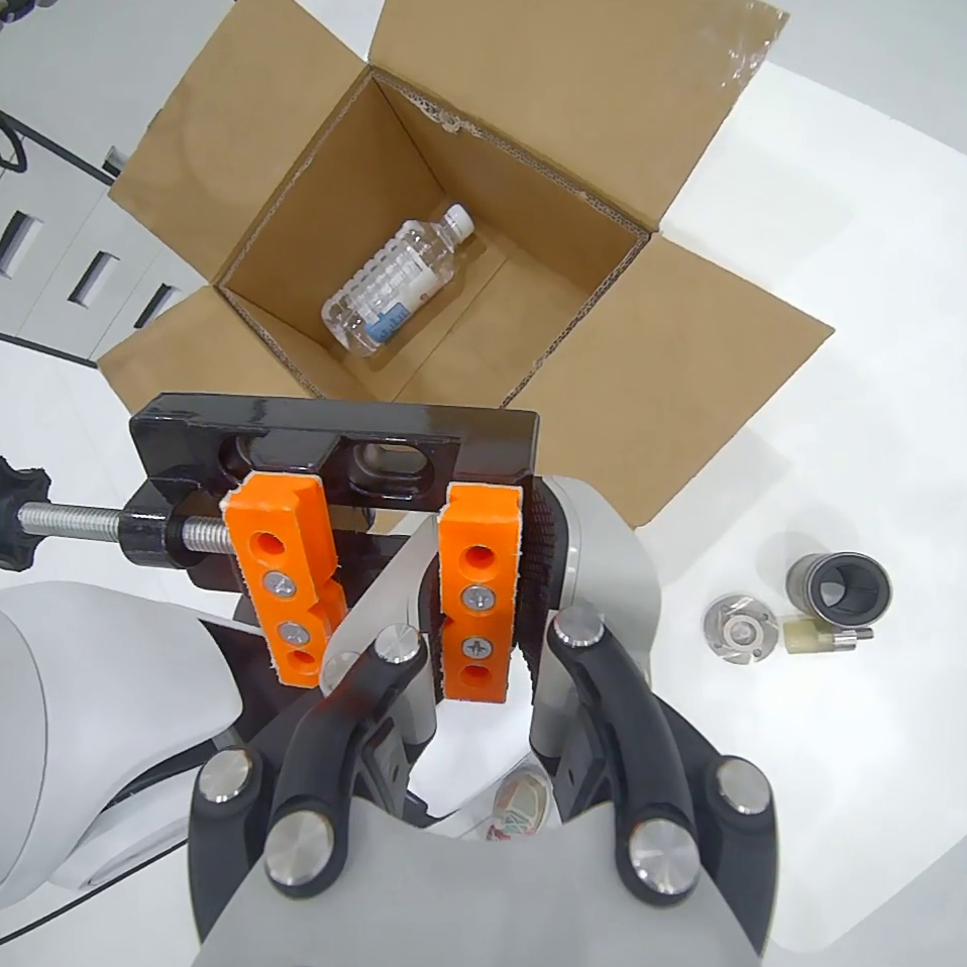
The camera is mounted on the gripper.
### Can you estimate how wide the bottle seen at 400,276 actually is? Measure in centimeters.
About 7.3 cm.

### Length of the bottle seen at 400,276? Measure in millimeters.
Maybe 193 mm.

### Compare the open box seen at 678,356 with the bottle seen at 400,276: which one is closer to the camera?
That's the open box.

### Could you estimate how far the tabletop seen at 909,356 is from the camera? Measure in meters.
0.380 m from the camera.

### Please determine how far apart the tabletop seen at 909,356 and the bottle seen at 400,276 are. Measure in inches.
18.3 in or so.

